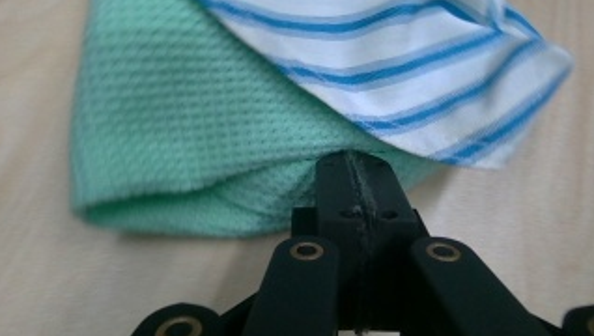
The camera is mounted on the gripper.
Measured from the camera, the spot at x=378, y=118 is 10cm away.
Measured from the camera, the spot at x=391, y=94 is 10cm away.
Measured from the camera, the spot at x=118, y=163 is 10cm away.
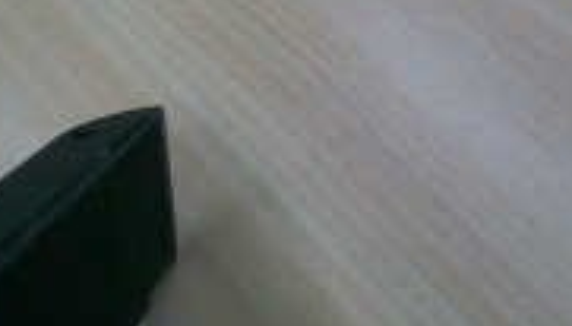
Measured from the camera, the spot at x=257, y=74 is 11cm away.
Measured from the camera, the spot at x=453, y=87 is 11cm away.
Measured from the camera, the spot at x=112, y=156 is 7cm away.
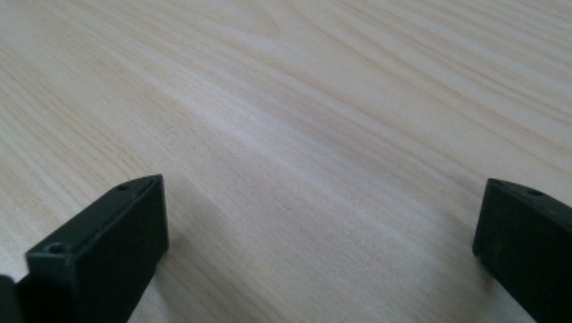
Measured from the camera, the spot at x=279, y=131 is 12cm away.
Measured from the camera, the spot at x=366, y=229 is 10cm away.
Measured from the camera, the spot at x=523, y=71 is 13cm away.
